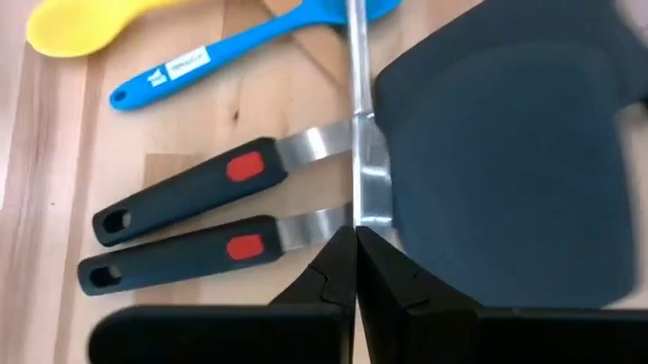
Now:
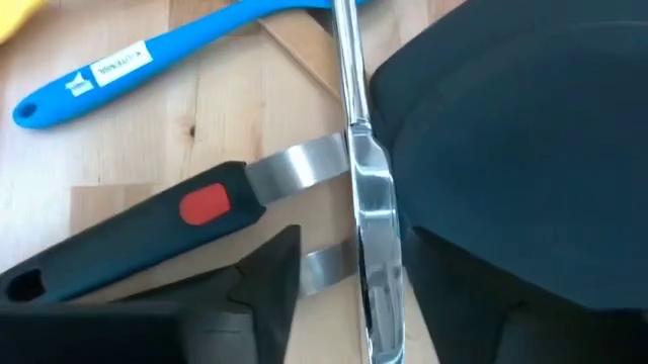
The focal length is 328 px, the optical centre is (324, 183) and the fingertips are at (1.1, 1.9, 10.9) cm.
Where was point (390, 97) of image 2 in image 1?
[389, 94]
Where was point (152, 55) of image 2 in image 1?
[210, 57]
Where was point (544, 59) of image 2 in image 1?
[502, 68]
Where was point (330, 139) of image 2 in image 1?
[339, 124]
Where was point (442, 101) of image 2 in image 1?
[429, 97]
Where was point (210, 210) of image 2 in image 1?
[249, 171]
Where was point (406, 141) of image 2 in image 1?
[400, 127]
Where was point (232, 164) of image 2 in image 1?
[265, 139]
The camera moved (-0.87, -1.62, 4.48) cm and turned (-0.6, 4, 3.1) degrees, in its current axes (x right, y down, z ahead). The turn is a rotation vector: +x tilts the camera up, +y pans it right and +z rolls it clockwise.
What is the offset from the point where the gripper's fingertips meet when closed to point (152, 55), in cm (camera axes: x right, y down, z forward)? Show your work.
Match in image 1: (210, 57)
Lens distortion: small
With the camera's turn undone = (210, 57) rotated by (0.6, -4, -3.1) degrees = (176, 57)
Disparity in x = 176 - 152 = 24 px
Pixels from centre = 176 - 324 = -148 px
Depth = (focal length · move right - pixels from centre · move ahead) / disparity = (328 · (-0.87) - (-148) · 4.48) / 24 = (-285.36 - (-663.04)) / 24 = 377.68 / 24 = 15.7 cm
Right of the camera = (x - centre x) · depth / focal length = (152 - 324) · 15.7 / 328 = -8.2 cm
Down from the camera = (y - centre y) · depth / focal length = (55 - 183) · 15.7 / 328 = -6.1 cm
From the fingertips = (right, down, depth) - fingertips = (-8.2, -6.1, 15.7) - (1.1, 1.9, 10.9) = (-9.3, -8.0, 4.8) cm
Would the fingertips close on that exact spot? no
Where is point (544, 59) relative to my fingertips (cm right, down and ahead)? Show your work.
Match in image 1: (502, 68)
Lens distortion: small
With the camera's turn undone = (502, 68) rotated by (0.6, -4, -3.1) degrees = (468, 59)
Disparity in x = 468 - 544 = -76 px
Pixels from centre = 468 - 324 = 144 px
Depth = (focal length · move right - pixels from centre · move ahead) / disparity = (328 · (-0.87) - 144 · 4.48) / (-76) = (-285.36 - 645.12) / (-76) = -930.48 / (-76) = 12.2 cm
Right of the camera = (x - centre x) · depth / focal length = (544 - 324) · 12.2 / 328 = 8.2 cm
Down from the camera = (y - centre y) · depth / focal length = (59 - 183) · 12.2 / 328 = -4.6 cm
From the fingertips = (right, down, depth) - fingertips = (8.2, -4.6, 12.2) - (1.1, 1.9, 10.9) = (7.1, -6.5, 1.3) cm
Would the fingertips close on that exact spot? no
